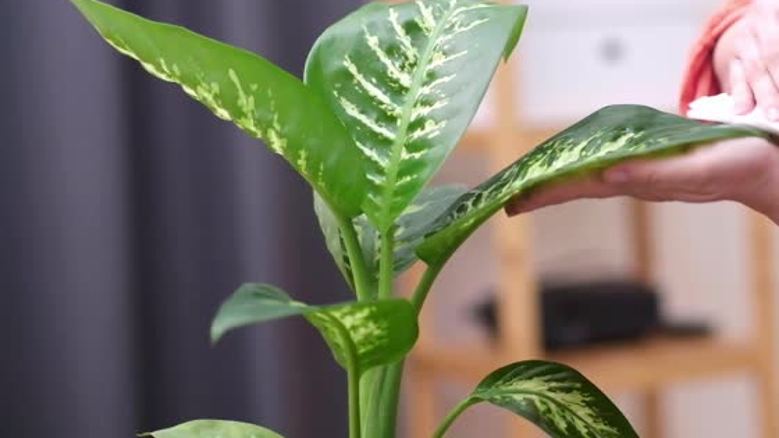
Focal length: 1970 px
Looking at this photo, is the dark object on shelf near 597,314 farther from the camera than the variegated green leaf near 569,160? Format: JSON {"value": true}
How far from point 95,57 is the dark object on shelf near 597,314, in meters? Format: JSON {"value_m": 0.886}
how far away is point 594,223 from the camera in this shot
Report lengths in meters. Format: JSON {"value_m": 3.298}
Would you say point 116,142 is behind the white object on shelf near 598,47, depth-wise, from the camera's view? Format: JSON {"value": false}
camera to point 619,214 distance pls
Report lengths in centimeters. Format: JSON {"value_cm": 331.8}
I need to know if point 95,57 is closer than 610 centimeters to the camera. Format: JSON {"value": true}
